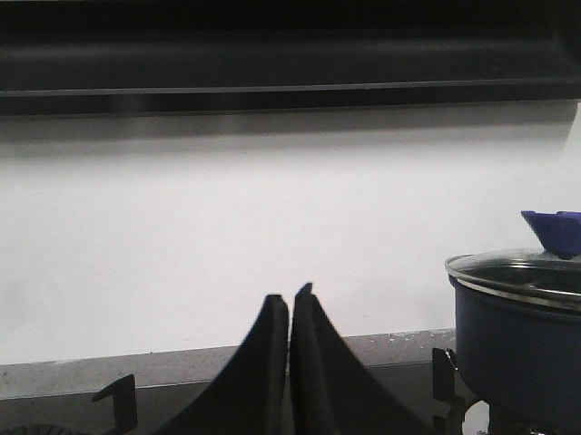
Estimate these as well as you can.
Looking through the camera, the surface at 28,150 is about 53 centimetres away.
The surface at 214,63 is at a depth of 52 centimetres.
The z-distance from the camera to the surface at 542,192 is 61 centimetres.
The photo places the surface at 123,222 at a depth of 55 centimetres.
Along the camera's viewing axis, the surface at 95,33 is 51 centimetres out.
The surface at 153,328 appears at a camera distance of 57 centimetres.
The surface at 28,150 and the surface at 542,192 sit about 66 centimetres from each other.
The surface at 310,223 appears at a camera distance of 58 centimetres.
